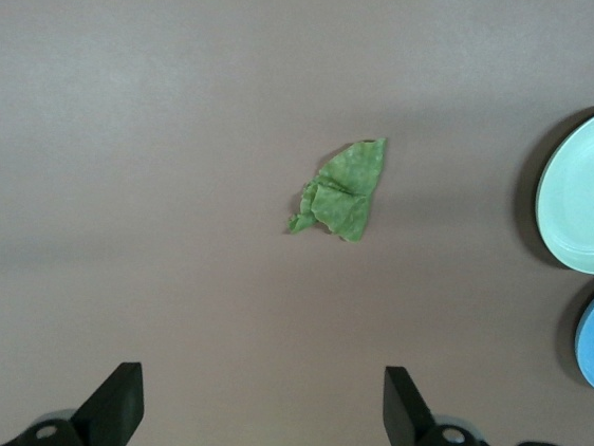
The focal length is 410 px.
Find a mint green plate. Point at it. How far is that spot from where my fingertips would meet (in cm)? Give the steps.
Where the fingertips would meet: pixel (264, 386), depth ≈ 16.4 cm
Mint green plate: pixel (580, 190), depth ≈ 46.6 cm
Forward = object depth - fingertip depth = 46.6 - 16.4 = 30.2 cm
Right of the fingertips ≈ 34.5 cm
Down from the fingertips ≈ -10.9 cm
Straight-line distance = sqrt(forward^2 + right^2 + down^2) = sqrt(30.2^2 + 34.5^2 + (-10.9)^2) = 47.1 cm
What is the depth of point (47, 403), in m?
0.53
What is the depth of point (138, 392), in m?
0.15
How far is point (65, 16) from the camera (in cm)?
39.4
